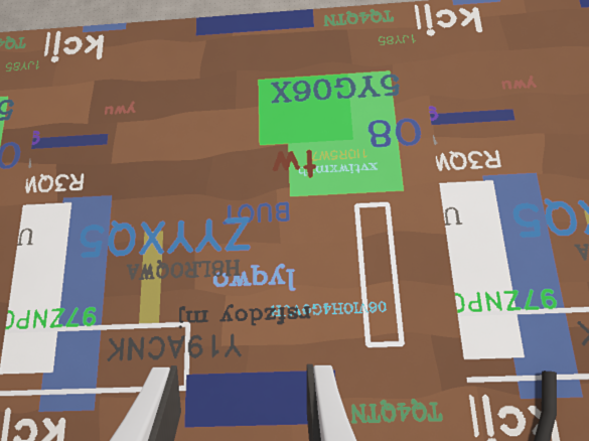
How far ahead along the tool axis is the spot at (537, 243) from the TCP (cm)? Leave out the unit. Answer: 17.1
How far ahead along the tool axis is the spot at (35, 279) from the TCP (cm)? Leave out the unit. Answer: 17.5
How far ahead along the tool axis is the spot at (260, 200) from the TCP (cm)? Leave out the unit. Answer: 19.7
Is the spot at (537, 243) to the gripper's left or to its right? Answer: right
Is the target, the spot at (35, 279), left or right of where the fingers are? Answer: left
